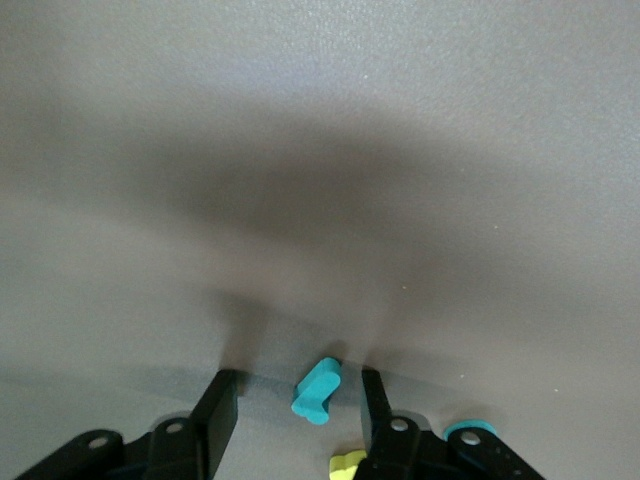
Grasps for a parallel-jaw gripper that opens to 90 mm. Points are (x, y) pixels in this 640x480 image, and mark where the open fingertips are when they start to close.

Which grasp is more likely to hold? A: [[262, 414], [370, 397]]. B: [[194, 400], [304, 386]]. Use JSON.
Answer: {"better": "A", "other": "finger_hits_object"}

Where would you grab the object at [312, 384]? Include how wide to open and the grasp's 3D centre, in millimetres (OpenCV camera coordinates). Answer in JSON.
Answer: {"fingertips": [[315, 440], [322, 331]], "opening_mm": 56, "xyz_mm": [-2, 58, 154]}

